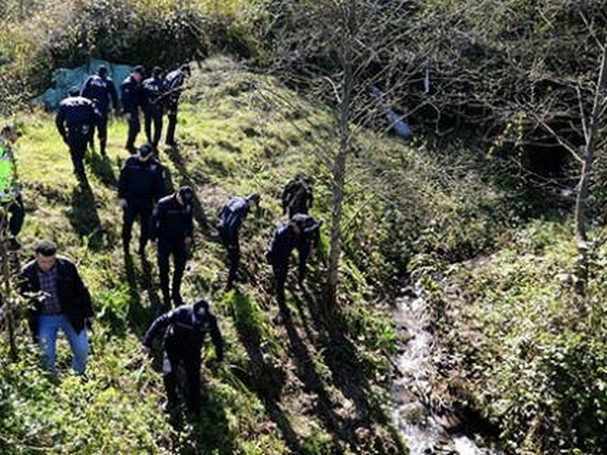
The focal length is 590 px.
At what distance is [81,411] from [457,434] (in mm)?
6396

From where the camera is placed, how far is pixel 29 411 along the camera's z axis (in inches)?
191

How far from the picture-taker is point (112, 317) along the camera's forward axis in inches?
314

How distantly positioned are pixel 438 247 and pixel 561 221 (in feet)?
11.8

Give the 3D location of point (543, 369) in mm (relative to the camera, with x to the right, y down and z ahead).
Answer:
(3578, 2130, 9194)

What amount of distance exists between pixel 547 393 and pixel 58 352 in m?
6.89

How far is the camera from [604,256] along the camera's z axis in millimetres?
10672

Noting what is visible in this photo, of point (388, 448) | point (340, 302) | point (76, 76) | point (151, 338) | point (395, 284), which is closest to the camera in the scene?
point (151, 338)

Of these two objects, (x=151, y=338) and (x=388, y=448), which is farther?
(x=388, y=448)

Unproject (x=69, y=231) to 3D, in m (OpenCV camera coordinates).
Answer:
(-3.70, 0.07, 9.18)

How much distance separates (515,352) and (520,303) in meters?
1.83

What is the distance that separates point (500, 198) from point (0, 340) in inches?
594

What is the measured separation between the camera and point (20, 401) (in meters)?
4.90

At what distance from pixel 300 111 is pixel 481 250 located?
6180mm

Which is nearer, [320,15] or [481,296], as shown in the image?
[320,15]

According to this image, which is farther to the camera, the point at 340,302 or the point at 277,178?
the point at 277,178

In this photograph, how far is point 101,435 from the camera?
5.32 meters

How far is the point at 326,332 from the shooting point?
1056cm

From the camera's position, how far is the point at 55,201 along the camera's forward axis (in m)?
9.70

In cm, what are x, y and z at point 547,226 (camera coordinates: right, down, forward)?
(622, -4, 1572)

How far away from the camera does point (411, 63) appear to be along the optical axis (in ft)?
29.6

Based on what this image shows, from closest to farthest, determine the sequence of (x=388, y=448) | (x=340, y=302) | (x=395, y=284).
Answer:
(x=388, y=448)
(x=340, y=302)
(x=395, y=284)

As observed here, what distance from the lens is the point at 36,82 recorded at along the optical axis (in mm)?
16709
